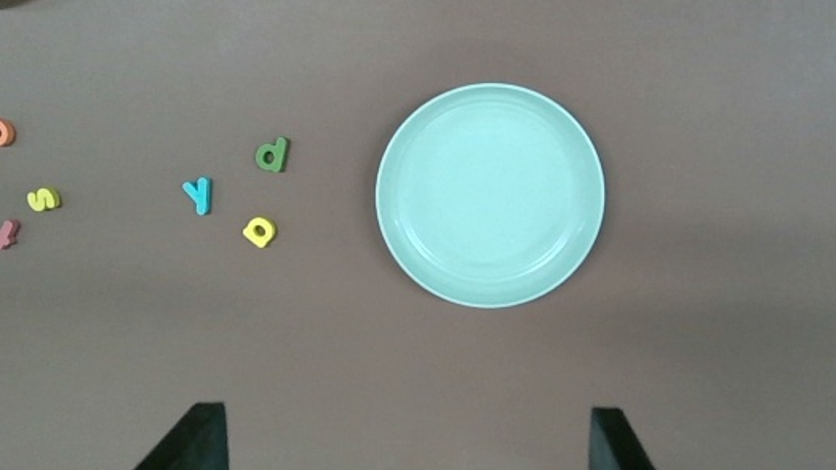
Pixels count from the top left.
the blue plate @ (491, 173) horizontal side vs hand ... Right.
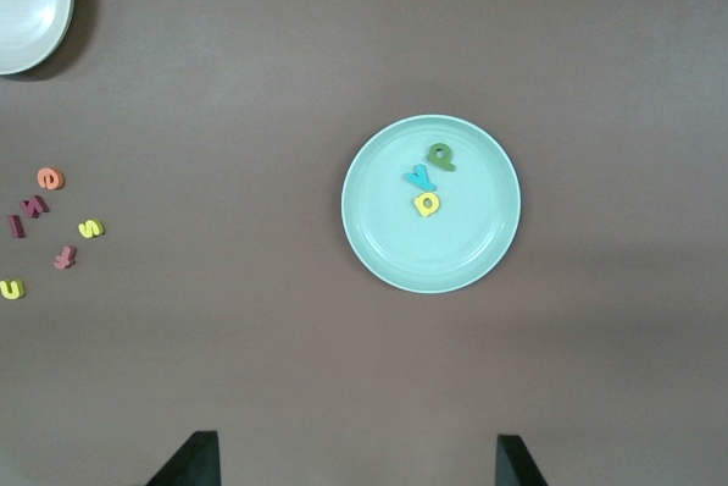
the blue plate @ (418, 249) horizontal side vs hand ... Right.
